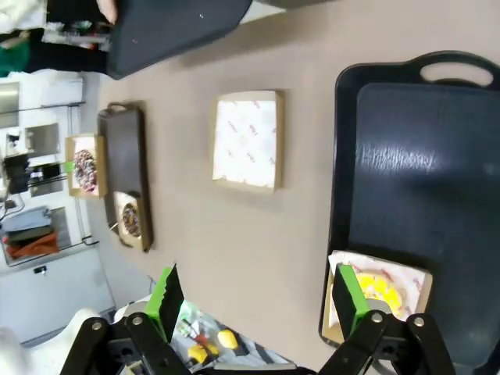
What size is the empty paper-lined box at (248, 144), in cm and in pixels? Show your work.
True span ≈ 15.0 cm
Opposite edges: (248, 91), (248, 187)
Span in the image = 187 - 91 = 96 px
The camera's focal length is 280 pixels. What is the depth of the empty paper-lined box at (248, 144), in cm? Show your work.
Distance from the camera = focal length × true span / span in the image = 280 × 15.0 / 96 = 43.8 cm
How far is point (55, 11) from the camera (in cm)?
121.3
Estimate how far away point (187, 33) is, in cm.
30.8
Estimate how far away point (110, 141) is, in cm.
78.9
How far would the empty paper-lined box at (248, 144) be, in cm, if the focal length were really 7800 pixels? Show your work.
Distance from the camera = focal length × true span / span in the image = 7800 × 15.0 / 96 = 1218.8 cm
